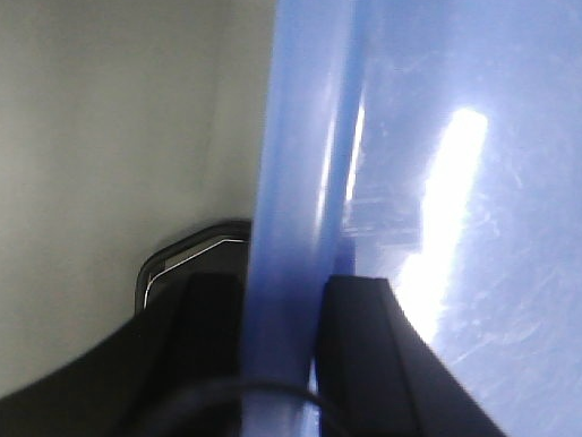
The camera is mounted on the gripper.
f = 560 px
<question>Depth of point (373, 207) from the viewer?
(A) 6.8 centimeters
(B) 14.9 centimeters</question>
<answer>(B)</answer>
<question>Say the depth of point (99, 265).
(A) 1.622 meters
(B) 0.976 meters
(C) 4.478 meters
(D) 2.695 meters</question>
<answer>(B)</answer>
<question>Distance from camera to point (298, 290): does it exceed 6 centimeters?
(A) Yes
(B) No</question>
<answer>(A)</answer>
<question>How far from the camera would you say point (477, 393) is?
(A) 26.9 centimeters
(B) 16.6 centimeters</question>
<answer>(B)</answer>
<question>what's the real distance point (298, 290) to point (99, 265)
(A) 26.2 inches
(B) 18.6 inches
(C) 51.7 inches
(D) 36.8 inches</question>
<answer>(D)</answer>
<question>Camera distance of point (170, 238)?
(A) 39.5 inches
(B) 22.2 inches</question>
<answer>(A)</answer>
